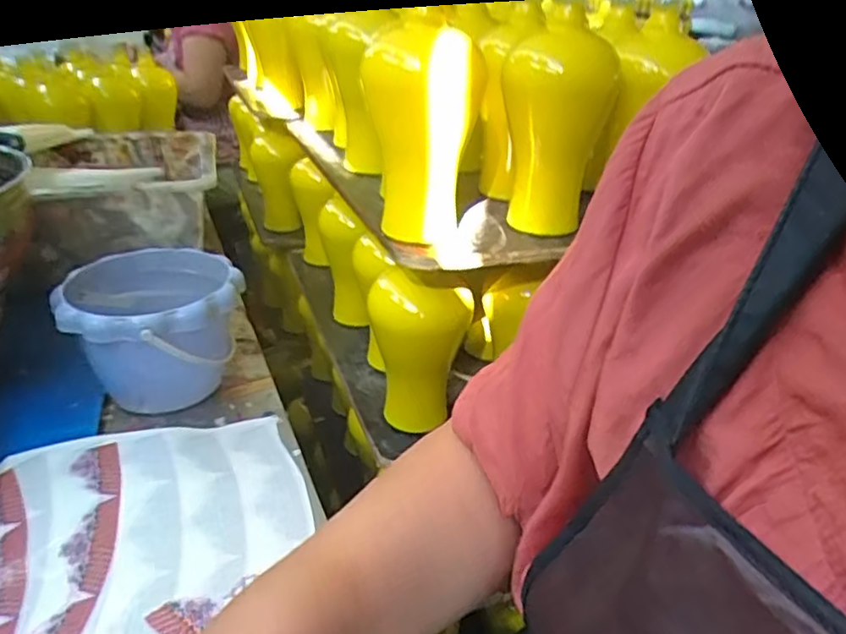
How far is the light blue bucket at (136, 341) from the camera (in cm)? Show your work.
Endpoints: (49, 301), (239, 301)
True size ≈ 18.0 cm
Size in the image = 239 - 49 = 190 px
Focal length ≈ 650 px
Depth = focal length * true size / size in the image = 650 * 18.0 / 190 = 61.6 cm
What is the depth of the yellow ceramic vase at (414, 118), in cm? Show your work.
Endpoints: (425, 21), (397, 241)
True size ≈ 19.6 cm
Size in the image = sqrt((425 - 397)^2 + (241 - 21)^2) = 222 px
Depth = focal length * true size / size in the image = 650 * 19.6 / 222 = 57.4 cm
